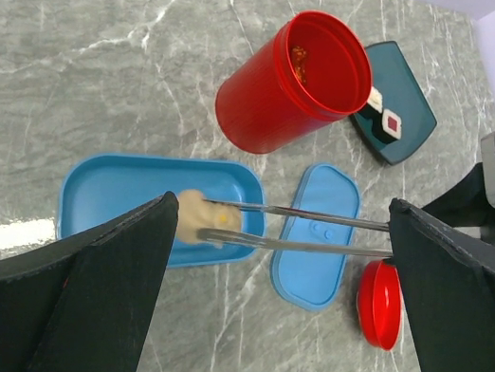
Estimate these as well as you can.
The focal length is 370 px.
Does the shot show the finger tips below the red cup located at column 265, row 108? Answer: Yes.
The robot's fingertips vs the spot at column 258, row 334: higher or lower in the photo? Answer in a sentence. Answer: The robot's fingertips are higher in the photo.
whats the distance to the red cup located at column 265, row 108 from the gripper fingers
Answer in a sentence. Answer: I estimate 230mm.
